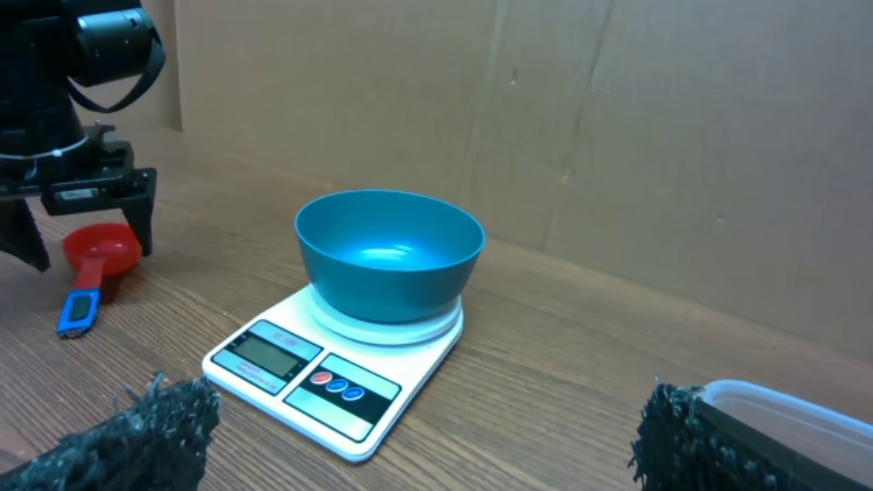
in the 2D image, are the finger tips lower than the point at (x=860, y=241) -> yes
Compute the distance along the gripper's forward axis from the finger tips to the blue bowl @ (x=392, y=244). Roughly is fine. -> approx. 0.36 m
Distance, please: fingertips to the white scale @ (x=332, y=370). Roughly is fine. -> approx. 0.26 m
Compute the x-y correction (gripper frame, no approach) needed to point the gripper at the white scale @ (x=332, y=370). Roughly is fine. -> 0.08 m to the left, 0.16 m down
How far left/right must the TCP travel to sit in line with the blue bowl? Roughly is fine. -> 0.05 m to the left
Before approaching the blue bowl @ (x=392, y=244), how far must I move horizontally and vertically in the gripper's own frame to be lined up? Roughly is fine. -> 0.05 m to the left, 0.13 m down
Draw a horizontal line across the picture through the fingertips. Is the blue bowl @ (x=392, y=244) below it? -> no
